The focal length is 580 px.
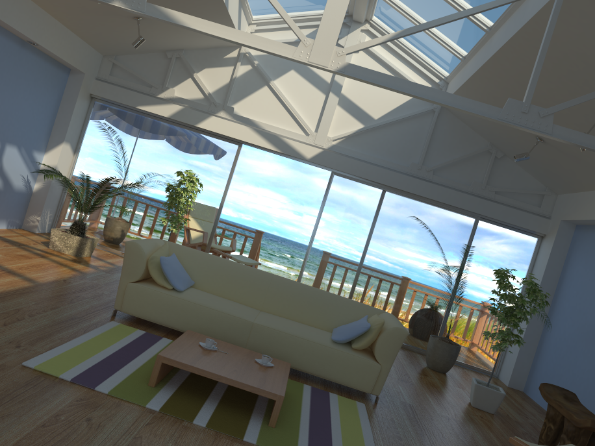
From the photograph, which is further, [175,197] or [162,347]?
[175,197]

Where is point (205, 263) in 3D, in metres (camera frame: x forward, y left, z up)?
(5.38, 0.86, -0.38)

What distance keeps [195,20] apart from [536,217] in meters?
5.50

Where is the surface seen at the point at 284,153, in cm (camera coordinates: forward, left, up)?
(772, 17, 93)

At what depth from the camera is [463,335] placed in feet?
25.4

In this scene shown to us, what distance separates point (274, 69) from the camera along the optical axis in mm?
7820

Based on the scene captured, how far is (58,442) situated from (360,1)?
6.08 meters

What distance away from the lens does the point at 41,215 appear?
7550 millimetres

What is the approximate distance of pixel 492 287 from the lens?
774cm

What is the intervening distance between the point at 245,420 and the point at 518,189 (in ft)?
18.3

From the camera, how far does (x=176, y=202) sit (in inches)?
281

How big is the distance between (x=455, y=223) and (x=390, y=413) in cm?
376

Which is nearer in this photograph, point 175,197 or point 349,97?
point 175,197

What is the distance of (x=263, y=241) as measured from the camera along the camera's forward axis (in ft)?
47.2

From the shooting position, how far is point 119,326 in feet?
14.8

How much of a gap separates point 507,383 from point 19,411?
6233 mm

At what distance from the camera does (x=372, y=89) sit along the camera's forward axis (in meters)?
7.77

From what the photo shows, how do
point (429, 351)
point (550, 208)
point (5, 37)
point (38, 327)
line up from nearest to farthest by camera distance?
1. point (38, 327)
2. point (5, 37)
3. point (429, 351)
4. point (550, 208)

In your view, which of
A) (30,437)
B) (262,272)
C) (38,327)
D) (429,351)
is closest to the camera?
(30,437)

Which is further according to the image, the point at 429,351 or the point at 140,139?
the point at 140,139

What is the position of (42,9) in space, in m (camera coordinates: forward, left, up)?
(6.13, 2.74, 2.29)

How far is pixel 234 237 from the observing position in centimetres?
985

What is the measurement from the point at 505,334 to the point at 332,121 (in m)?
3.61
